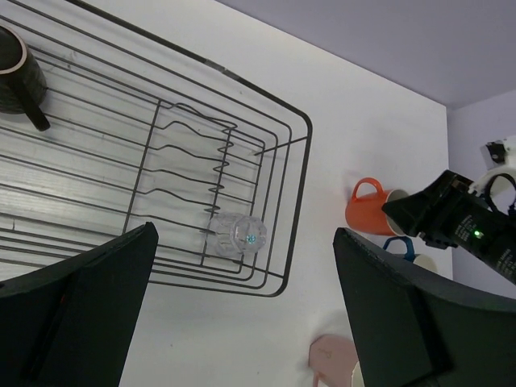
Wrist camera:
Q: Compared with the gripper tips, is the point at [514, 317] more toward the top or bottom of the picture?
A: bottom
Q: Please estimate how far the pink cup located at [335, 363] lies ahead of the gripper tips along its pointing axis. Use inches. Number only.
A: 1.0
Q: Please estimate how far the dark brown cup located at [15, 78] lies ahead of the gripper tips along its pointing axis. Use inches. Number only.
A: 7.3
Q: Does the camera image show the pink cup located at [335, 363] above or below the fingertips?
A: below
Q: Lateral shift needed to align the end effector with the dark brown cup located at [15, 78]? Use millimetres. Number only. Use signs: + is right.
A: -223
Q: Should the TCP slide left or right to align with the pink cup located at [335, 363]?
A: right
